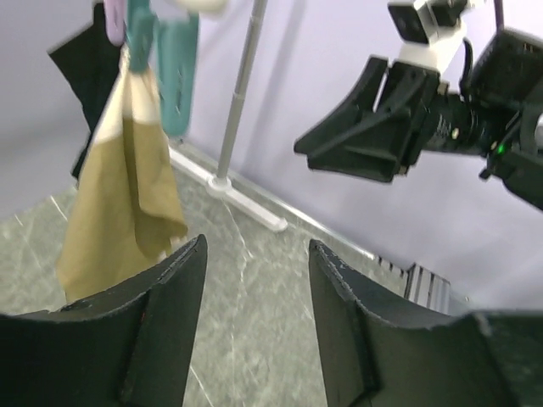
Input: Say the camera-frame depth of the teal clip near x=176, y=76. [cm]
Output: 17.2
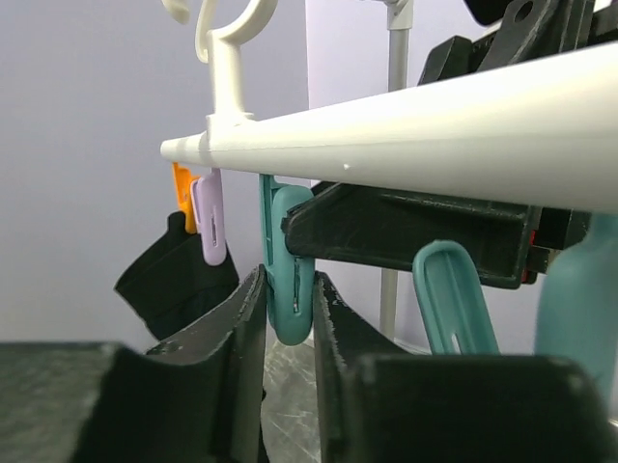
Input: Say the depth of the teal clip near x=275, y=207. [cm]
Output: 13.3
